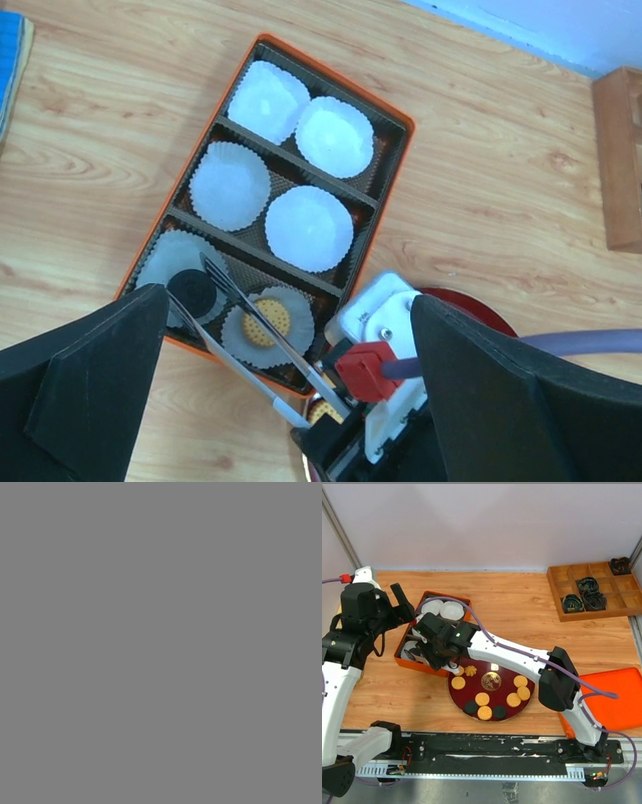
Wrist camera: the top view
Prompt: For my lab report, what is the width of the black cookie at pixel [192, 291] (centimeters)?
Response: ~4.7 cm

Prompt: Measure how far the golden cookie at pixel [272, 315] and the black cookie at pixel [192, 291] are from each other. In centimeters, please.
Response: ~8.3 cm

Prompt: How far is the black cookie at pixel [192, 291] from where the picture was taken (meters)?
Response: ~0.421 m

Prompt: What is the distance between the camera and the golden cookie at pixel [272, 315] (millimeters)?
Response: ~439 mm

